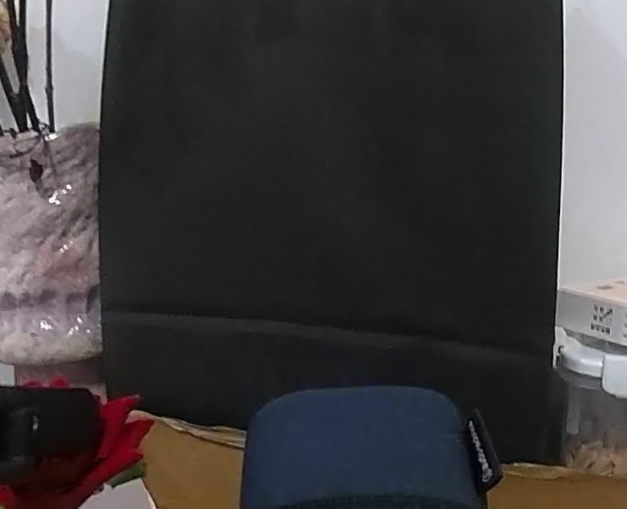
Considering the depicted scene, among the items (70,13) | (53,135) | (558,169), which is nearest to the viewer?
(558,169)

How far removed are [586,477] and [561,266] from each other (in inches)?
5.92

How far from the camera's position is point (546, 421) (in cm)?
26.7

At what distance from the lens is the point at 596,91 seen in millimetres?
347

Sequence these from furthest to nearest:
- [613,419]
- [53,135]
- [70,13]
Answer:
[70,13] → [53,135] → [613,419]

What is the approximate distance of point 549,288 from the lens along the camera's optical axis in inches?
10.12

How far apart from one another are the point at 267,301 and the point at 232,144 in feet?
0.27

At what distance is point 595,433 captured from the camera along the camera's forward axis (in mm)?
276

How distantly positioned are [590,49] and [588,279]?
5.66 inches

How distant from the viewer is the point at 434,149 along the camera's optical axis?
0.897 ft

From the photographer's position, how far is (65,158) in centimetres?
35.7

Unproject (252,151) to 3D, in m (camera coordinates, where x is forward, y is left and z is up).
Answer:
(0.312, 0.030, 0.052)

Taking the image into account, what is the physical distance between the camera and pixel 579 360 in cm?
26.7

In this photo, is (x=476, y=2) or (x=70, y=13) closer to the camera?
(x=476, y=2)

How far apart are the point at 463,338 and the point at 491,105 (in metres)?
0.10

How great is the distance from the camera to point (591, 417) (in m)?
0.28

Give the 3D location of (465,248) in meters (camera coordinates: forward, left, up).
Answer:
(0.272, -0.066, 0.004)

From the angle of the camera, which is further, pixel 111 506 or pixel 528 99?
pixel 111 506

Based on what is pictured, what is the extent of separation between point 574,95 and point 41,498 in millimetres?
346

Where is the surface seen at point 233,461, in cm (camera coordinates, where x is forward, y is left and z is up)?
(32.4, 4.4, -11.0)

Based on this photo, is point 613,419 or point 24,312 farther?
point 24,312

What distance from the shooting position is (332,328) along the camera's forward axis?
0.30 meters

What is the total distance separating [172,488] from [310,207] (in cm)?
18.1
